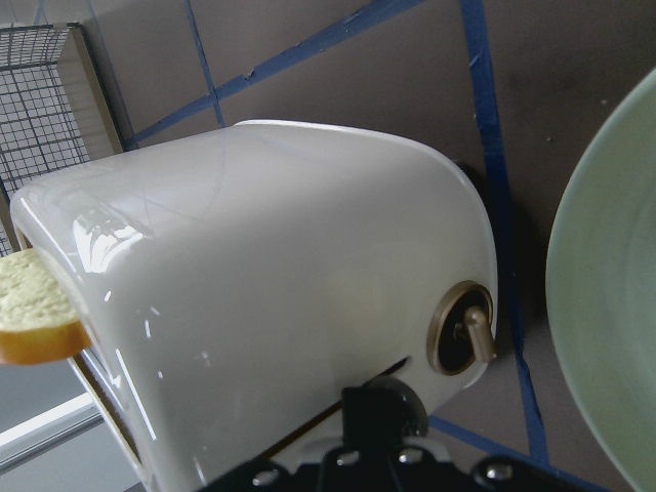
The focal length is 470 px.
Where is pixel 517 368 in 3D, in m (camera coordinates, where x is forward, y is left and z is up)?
(0.233, -0.090, -0.062)

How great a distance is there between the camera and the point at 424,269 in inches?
7.00

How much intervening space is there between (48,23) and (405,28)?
72.7cm

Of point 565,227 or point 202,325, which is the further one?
point 565,227

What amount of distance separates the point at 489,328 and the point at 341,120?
0.483 ft

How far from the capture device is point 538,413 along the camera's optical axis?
23.1 centimetres

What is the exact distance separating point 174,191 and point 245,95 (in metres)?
0.191

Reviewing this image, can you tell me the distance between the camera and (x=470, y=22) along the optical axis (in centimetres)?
19.0

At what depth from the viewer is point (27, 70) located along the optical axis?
69.0 cm

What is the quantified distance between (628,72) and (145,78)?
1.488 ft

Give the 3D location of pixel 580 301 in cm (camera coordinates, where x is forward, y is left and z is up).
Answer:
(17.2, -8.9, -2.1)

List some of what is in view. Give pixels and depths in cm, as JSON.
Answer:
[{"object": "round dial", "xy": [460, 327], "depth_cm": 18.6}]

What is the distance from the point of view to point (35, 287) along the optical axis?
202 millimetres

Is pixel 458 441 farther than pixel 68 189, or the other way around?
pixel 458 441

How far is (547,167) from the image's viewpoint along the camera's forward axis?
18.6cm

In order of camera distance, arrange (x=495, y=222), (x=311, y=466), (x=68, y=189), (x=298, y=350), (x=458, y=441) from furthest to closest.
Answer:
(x=458, y=441)
(x=495, y=222)
(x=68, y=189)
(x=298, y=350)
(x=311, y=466)

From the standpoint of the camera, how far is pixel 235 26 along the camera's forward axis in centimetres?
32.3

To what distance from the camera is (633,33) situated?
149 millimetres
